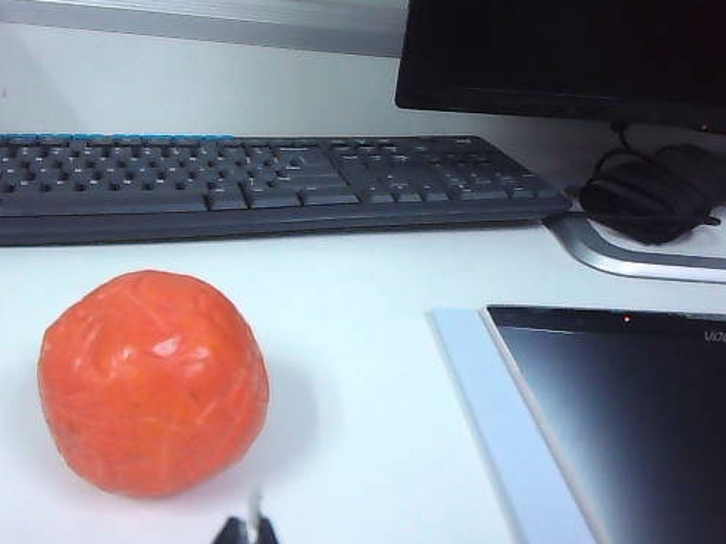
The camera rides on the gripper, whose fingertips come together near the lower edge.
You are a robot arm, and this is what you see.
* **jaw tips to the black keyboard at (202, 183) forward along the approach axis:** 324 millimetres
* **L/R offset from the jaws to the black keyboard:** left by 65 millimetres
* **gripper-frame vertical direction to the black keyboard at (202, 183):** down
